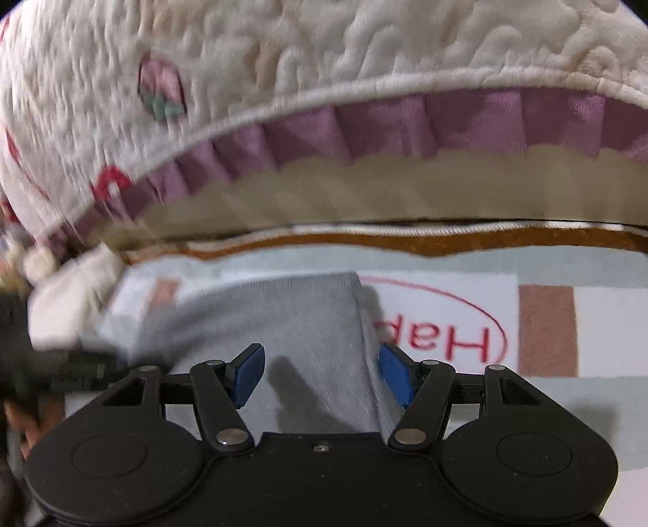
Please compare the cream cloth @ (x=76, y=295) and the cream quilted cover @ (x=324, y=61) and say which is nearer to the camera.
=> cream quilted cover
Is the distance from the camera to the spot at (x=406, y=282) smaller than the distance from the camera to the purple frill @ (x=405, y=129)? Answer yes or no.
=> no
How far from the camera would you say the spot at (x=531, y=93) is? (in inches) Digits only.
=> 4.4
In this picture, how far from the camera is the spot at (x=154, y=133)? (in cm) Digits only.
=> 23.5
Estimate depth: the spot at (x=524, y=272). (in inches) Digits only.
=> 7.3
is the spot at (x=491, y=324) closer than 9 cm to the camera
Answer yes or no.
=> no
